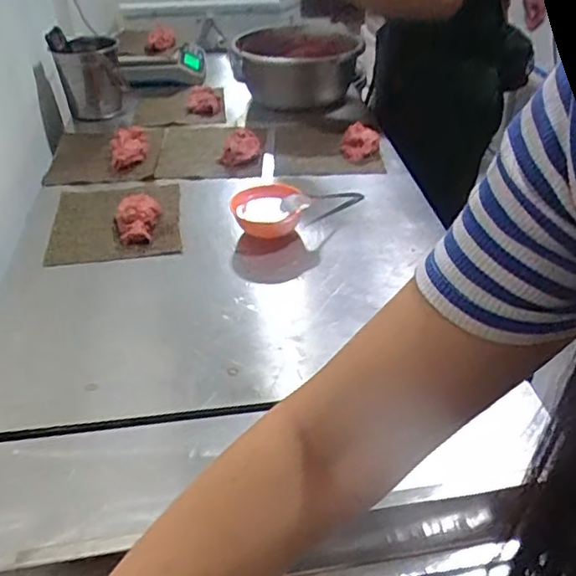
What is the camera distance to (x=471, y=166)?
1.27m

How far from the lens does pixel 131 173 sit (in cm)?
99.2

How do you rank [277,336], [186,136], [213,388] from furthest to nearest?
1. [186,136]
2. [277,336]
3. [213,388]

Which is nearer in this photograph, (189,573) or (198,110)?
(189,573)

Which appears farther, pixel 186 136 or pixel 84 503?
pixel 186 136

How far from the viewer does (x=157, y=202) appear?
895 millimetres

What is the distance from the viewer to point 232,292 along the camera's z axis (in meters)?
0.76

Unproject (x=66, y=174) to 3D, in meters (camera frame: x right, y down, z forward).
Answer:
(-0.363, -0.186, 0.995)

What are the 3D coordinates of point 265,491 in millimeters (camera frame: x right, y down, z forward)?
(-11, 101, 301)

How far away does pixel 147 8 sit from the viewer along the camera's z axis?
1491 mm

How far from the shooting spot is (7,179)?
1.17 m

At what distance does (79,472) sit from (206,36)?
4.023ft

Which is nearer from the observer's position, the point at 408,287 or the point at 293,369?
the point at 408,287

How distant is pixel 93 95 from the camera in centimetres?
115.5

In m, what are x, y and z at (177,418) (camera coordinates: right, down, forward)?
(-0.109, 0.128, 0.599)

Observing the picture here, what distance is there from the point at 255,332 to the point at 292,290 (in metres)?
0.08

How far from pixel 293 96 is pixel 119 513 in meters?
0.86

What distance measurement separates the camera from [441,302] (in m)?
0.27

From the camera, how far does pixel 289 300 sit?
73.9 centimetres

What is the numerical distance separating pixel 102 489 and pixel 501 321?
0.43 metres

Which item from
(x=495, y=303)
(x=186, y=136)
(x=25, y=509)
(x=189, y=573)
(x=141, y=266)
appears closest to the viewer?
(x=495, y=303)

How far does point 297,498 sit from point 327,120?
3.249 feet

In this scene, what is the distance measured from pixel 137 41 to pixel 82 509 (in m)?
1.04
